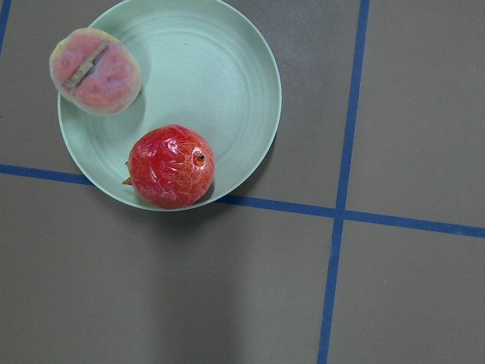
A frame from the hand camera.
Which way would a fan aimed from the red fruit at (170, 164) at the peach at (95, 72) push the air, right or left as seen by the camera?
left
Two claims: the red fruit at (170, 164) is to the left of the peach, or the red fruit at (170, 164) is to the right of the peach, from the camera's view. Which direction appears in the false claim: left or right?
left
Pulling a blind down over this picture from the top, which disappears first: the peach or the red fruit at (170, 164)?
the peach
